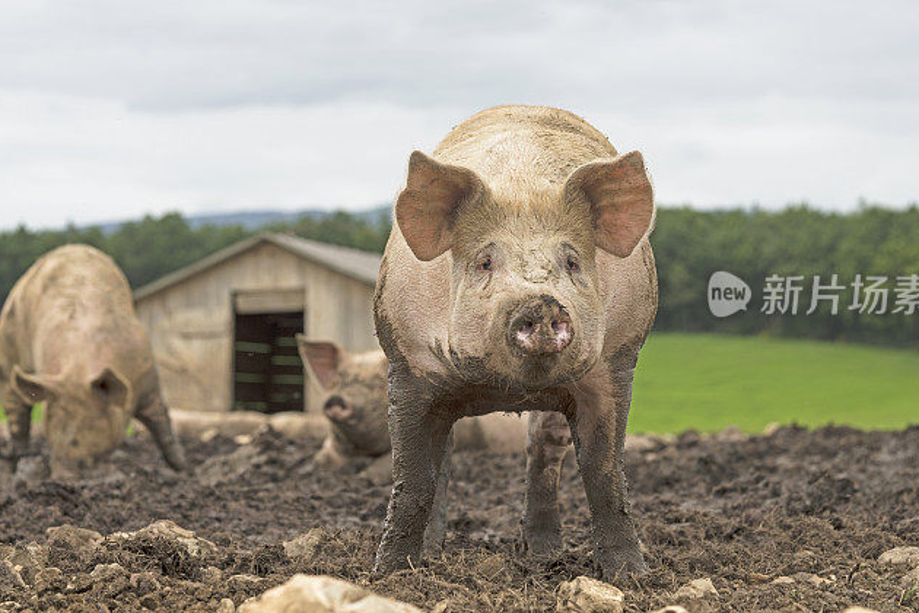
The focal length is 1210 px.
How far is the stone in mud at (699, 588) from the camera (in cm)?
446.5
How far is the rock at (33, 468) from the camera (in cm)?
890.6
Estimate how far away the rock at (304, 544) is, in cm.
549.2
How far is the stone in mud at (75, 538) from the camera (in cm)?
557.8
